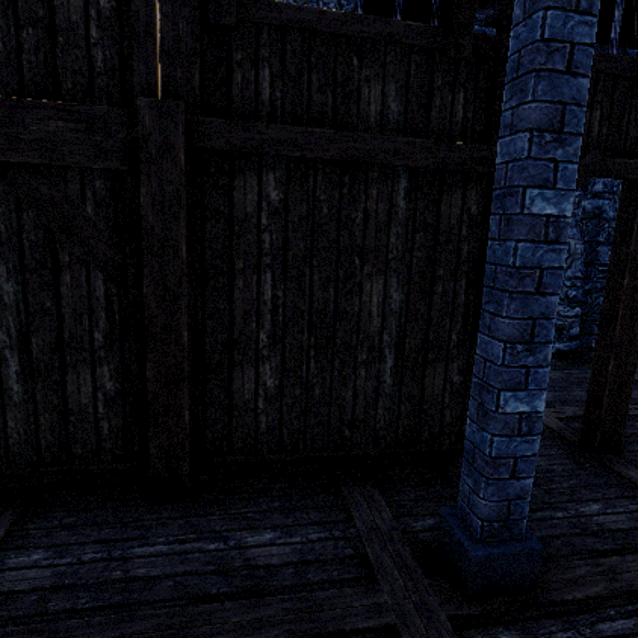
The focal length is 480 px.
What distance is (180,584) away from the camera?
327cm

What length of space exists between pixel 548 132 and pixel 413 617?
9.90ft

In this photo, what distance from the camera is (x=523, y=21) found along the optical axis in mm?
2718

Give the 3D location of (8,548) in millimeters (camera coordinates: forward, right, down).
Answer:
(3620, -2248, 1677)

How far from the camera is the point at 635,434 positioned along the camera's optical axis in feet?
19.5

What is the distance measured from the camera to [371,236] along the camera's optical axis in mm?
4278

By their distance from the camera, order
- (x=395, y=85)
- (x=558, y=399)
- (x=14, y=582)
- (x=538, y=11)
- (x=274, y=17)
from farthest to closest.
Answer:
(x=558, y=399) → (x=395, y=85) → (x=274, y=17) → (x=14, y=582) → (x=538, y=11)

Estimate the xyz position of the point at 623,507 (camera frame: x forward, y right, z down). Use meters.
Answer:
(4.29, 2.84, 1.76)

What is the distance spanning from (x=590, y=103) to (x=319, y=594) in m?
4.72

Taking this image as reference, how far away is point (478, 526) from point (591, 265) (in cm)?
810

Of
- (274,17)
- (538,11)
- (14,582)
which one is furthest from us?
(274,17)

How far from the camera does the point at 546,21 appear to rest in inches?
101

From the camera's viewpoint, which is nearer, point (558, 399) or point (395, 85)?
point (395, 85)

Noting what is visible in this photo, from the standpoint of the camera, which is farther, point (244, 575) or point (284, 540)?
point (284, 540)

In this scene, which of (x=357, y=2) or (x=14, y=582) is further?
(x=357, y=2)

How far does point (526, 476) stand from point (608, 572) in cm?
115

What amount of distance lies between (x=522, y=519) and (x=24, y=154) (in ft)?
14.4

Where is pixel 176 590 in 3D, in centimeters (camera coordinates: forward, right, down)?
(321, -93, 180)

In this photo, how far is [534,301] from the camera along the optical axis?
9.38ft

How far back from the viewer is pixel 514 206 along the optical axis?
2.79m

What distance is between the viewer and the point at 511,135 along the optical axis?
282cm

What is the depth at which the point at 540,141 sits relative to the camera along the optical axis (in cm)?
267

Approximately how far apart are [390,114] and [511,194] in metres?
1.72
